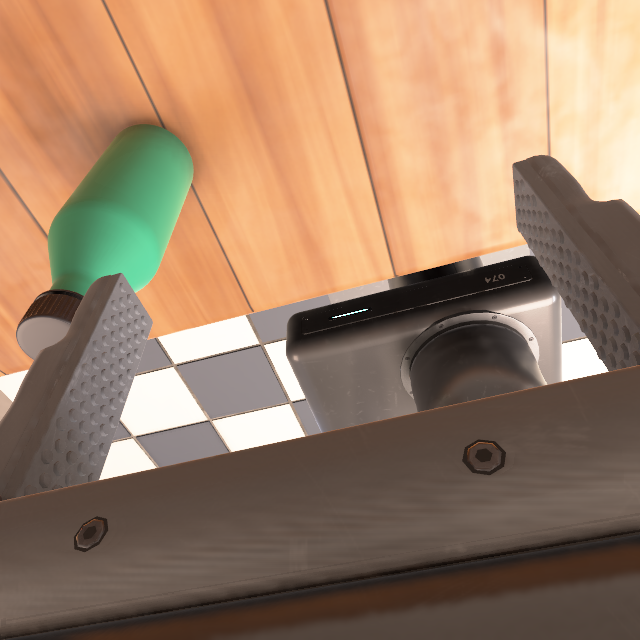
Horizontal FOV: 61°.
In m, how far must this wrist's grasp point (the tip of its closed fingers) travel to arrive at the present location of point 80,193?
0.19

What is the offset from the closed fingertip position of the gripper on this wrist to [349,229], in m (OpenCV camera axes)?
(0.025, -0.053, 0.278)

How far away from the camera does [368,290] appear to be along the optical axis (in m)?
1.24

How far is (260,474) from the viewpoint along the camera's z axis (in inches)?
2.71

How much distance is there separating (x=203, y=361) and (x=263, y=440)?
0.45 m

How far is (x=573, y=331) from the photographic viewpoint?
1732 millimetres

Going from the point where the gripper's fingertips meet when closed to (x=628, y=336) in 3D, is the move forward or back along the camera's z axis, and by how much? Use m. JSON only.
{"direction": "back", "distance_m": 0.063}

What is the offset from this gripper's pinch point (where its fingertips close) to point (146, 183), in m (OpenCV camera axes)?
(-0.100, -0.060, 0.160)

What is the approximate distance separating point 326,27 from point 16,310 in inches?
13.87

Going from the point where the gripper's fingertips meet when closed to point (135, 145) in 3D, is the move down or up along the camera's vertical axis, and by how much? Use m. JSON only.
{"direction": "up", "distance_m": 0.091}

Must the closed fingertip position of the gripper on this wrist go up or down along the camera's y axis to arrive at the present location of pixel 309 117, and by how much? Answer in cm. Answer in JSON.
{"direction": "up", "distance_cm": 12.1}

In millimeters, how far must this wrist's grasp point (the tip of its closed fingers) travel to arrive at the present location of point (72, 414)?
76

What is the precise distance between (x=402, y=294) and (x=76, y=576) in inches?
24.85

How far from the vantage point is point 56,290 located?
242 millimetres

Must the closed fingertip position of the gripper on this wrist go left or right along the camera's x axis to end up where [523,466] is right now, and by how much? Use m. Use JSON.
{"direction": "right", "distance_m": 0.024}

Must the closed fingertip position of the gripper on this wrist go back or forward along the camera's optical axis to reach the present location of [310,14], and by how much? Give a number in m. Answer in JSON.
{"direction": "forward", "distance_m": 0.182}

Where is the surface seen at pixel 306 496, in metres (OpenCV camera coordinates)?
(-0.002, 0.021, 0.064)

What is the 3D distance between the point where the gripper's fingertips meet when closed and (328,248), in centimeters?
29.2

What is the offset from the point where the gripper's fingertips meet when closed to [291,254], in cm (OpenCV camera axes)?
(-2.2, -3.4, 29.2)

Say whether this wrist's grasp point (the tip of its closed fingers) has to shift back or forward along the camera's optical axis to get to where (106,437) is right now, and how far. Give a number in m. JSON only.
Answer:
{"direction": "back", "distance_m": 0.024}
